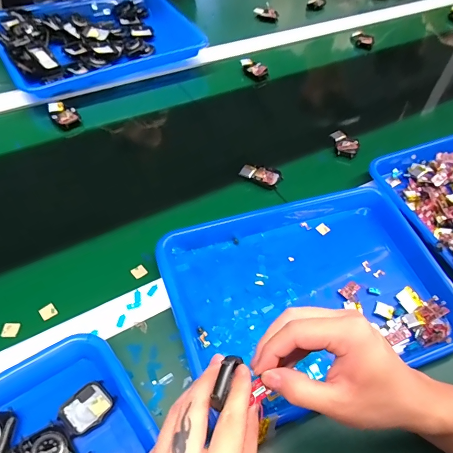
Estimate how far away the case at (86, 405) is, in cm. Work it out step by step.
Opposite edges: (65, 426), (107, 392)
Actual size ≈ 5.3 cm
Apparent size = √((107 − 65)² + (426 − 392)²) = 54 px
Focal length ≈ 360 px
Distance from the camera = focal length × actual size ÷ apparent size = 360 × 5.3 ÷ 54 = 35.3 cm
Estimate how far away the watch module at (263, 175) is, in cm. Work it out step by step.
Opposite edges: (239, 170), (280, 181)
Actual size ≈ 6.4 cm
Apparent size = √((280 − 239)² + (181 − 170)²) = 42 px
Distance from the camera = focal length × actual size ÷ apparent size = 360 × 6.4 ÷ 42 = 54.9 cm
